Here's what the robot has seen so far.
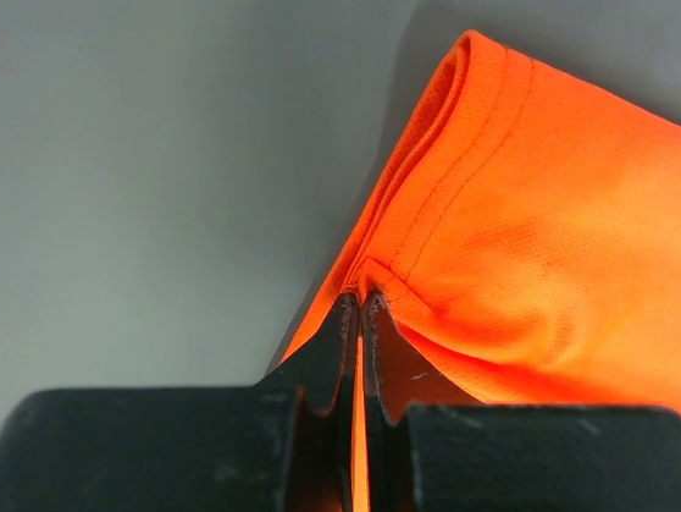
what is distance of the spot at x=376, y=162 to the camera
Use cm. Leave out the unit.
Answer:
13.3
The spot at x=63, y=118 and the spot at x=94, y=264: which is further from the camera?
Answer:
spot at x=94, y=264
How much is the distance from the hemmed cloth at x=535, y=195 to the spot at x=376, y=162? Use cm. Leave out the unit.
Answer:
4.5
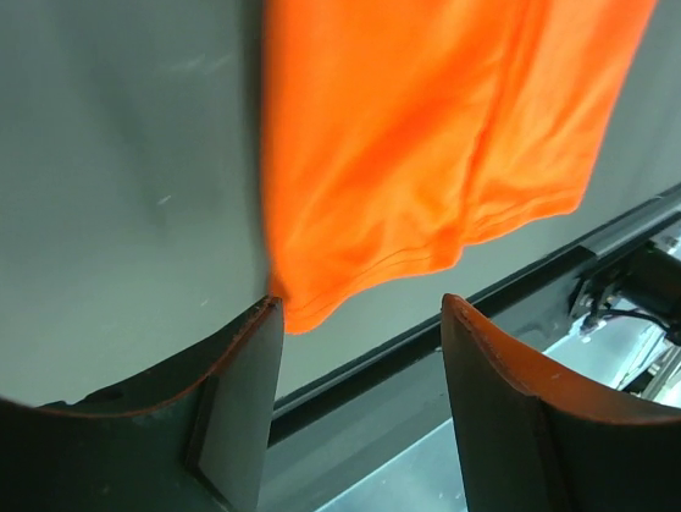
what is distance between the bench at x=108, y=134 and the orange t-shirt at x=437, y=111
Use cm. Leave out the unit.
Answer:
12.1
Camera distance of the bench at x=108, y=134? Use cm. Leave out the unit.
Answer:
13.5
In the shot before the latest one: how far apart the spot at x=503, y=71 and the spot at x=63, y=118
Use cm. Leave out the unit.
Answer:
11.7
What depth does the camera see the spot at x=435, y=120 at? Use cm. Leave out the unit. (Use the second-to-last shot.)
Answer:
11.8
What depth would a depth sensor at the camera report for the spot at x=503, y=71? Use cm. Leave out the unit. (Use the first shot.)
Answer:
10.9
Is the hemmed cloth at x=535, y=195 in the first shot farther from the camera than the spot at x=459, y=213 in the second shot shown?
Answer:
nope
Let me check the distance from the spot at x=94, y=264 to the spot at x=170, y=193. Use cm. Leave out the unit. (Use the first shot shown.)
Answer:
3.9
